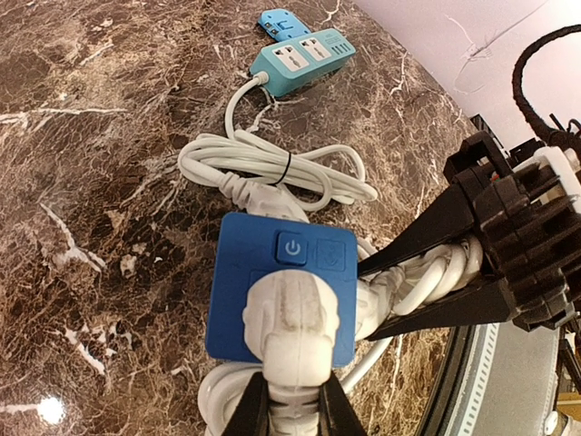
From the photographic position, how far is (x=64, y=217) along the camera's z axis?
0.187 meters

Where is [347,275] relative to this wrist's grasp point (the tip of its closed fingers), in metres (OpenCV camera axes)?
(0.023, -0.032, 0.029)

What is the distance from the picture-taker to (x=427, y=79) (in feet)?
1.709

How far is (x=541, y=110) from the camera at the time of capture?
0.510 metres

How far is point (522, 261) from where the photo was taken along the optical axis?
0.348ft

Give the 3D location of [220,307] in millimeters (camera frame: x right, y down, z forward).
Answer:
(-22, 32, 107)

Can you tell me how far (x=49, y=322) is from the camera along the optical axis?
0.530ft

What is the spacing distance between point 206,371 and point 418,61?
2.287 ft

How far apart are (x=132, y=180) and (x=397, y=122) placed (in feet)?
1.160

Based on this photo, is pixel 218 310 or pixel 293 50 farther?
pixel 293 50

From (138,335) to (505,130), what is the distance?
0.823 metres

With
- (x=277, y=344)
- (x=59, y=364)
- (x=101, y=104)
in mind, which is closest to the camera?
(x=277, y=344)

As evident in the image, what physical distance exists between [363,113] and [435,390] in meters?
0.349

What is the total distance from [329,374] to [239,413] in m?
0.031

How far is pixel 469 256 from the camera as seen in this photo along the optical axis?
129 mm

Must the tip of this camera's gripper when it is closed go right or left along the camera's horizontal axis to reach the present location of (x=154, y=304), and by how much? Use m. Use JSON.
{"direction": "left", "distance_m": 0.092}

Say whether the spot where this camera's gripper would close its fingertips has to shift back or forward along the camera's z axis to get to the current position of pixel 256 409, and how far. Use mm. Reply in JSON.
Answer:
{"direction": "back", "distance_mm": 24}

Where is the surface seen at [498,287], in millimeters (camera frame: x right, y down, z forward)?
(94, 30, 111)

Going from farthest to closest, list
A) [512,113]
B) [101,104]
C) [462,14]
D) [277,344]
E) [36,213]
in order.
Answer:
[512,113]
[462,14]
[101,104]
[36,213]
[277,344]

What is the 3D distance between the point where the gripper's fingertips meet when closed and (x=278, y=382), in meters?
0.019

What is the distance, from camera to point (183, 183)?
23.9 centimetres

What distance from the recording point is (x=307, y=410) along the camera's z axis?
7.8cm

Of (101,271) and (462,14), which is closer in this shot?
(101,271)

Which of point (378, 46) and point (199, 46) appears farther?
point (378, 46)

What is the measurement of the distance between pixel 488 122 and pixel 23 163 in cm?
84.7

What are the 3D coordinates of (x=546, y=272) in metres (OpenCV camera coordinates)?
(0.114, 0.023, 0.100)

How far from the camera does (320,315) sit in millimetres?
87
